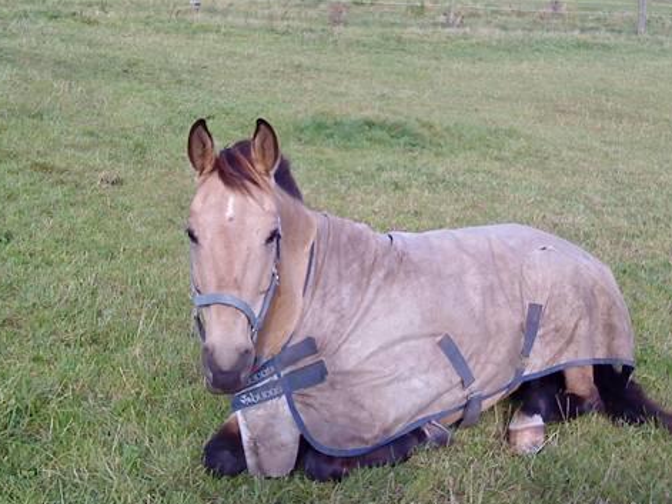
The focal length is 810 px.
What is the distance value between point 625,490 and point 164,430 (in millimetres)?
1912

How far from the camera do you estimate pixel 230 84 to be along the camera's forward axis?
12.6 metres

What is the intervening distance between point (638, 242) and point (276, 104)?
241 inches

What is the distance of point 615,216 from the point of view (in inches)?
292

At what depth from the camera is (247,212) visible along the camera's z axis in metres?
2.81

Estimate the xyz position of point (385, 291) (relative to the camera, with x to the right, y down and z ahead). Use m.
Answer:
(0.21, 0.17, 3.37)

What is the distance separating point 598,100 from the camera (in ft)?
47.6

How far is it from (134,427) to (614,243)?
14.8 feet

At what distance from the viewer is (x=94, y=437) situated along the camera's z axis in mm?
3346

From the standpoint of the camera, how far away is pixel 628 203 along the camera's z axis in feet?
26.0

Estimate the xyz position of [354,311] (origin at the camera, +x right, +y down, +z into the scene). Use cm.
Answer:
(8, 24, 326)

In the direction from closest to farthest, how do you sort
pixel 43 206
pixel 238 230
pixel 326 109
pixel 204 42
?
1. pixel 238 230
2. pixel 43 206
3. pixel 326 109
4. pixel 204 42

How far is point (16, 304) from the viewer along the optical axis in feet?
15.3

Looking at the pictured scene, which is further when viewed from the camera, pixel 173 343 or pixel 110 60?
pixel 110 60

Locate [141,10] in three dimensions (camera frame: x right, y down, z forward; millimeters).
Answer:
(-4701, -5865, 20135)

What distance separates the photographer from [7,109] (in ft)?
29.3

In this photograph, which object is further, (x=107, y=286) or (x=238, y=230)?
(x=107, y=286)

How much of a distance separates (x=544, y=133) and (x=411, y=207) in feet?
15.8

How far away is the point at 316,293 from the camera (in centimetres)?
323

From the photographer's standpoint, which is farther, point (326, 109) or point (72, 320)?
point (326, 109)

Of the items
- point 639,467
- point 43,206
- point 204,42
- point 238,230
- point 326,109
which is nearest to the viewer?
point 238,230

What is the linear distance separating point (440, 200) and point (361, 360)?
4.50m

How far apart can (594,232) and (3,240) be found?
463cm
